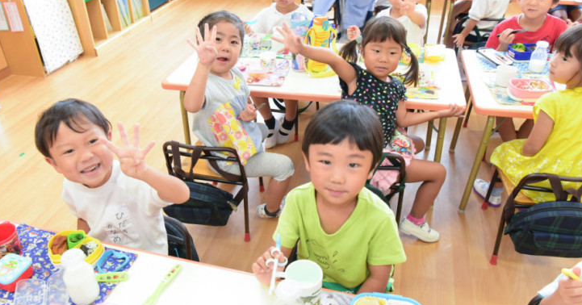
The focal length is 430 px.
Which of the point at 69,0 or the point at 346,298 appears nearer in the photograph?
the point at 346,298

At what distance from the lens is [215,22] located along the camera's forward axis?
6.64ft

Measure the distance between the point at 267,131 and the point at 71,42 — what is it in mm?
3058

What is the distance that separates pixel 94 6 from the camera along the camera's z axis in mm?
4610

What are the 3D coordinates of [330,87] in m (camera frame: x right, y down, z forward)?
(0.21, -0.35, 2.32)

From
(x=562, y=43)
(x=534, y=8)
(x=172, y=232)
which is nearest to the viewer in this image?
(x=172, y=232)

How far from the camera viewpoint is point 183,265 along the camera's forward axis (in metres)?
1.23

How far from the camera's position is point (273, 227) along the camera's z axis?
243 centimetres

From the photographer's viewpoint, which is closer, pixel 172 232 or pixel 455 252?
pixel 172 232

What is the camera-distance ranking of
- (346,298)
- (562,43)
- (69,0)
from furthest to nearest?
(69,0), (562,43), (346,298)

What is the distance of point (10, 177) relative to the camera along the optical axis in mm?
2830

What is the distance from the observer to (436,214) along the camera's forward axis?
99.5 inches

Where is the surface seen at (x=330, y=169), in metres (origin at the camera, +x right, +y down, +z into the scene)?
(0.11, 0.05, 1.21)

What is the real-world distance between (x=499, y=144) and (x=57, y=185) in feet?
9.99

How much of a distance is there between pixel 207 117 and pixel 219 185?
595 millimetres

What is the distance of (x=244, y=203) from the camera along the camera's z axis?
2224 millimetres

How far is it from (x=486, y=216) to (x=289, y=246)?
1637 mm

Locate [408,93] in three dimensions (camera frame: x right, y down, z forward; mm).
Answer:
(608, -307, 2225)

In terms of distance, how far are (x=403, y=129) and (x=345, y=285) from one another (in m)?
1.12

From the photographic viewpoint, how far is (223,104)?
6.69ft

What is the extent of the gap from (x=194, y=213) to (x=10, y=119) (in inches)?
96.2

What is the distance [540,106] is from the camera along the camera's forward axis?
1891 mm

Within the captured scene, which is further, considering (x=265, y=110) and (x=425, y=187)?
(x=265, y=110)
